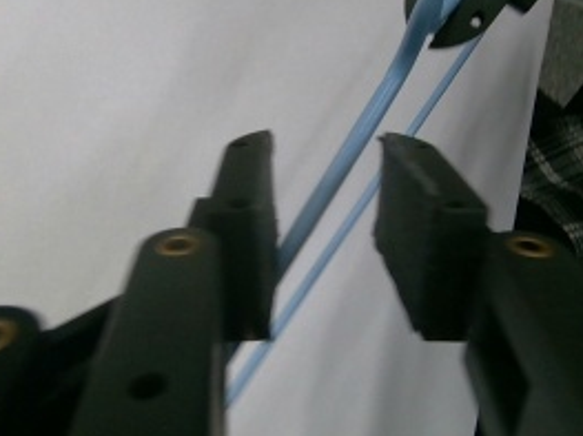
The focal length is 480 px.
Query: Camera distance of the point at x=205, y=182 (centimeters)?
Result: That's 25.4 cm.
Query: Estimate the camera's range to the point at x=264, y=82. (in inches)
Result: I'd say 11.0 in.
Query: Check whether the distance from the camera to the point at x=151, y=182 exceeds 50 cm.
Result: no
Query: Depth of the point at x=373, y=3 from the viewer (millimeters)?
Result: I'd estimate 306 mm.
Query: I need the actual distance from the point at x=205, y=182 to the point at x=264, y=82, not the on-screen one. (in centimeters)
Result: Around 7.1 cm, point to point.
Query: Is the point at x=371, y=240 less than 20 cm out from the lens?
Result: no
